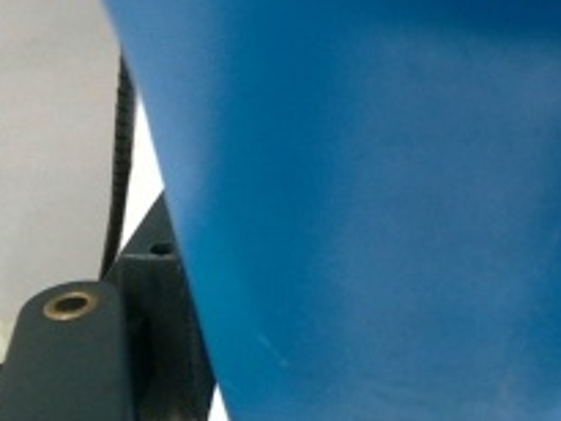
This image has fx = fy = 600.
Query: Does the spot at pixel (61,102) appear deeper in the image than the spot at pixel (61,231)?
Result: Yes
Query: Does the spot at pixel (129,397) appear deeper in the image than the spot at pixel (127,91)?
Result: No
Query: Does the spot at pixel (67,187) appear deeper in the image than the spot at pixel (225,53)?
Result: Yes
